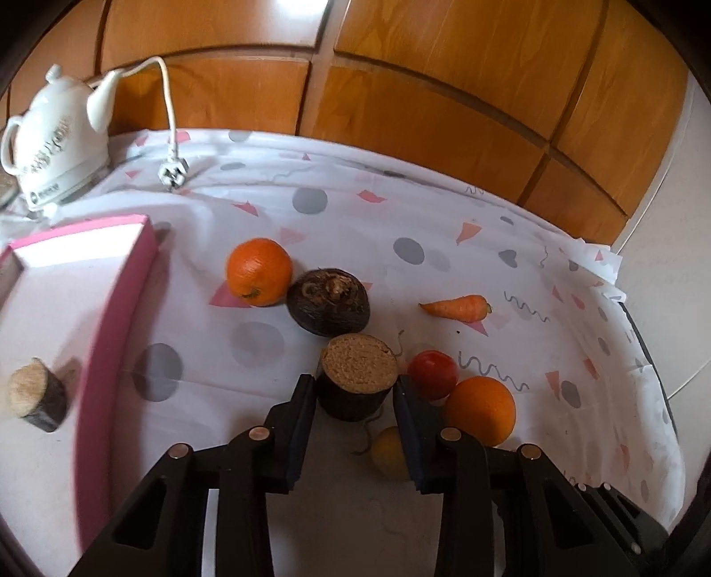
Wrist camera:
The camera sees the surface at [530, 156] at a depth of 33 cm.
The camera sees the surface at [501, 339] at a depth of 20 cm.
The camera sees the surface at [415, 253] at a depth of 24 cm.
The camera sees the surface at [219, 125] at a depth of 28 cm.
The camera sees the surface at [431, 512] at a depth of 10 cm.
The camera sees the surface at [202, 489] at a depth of 6 cm.
